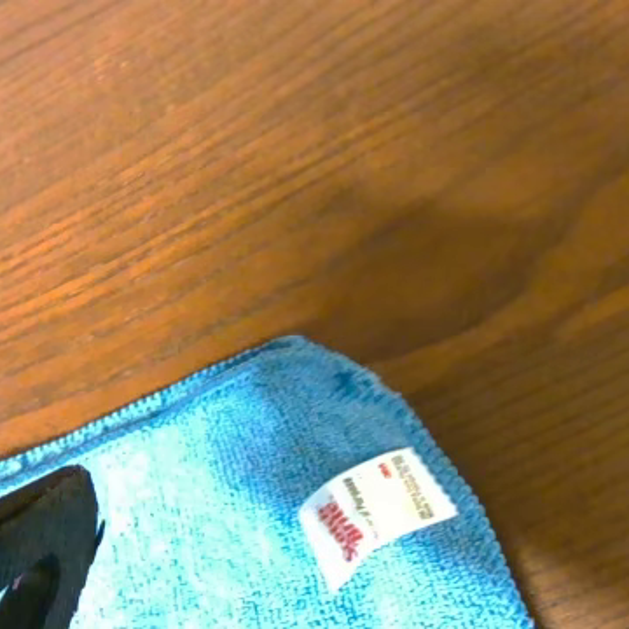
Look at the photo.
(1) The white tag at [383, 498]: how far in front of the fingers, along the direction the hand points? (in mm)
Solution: 31
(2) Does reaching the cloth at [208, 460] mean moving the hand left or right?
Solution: left
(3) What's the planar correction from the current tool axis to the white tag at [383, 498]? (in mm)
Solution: right by 3 and down by 24
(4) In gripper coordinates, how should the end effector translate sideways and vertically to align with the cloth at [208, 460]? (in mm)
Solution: left by 43 and down by 29
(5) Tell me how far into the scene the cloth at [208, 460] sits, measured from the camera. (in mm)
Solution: 152
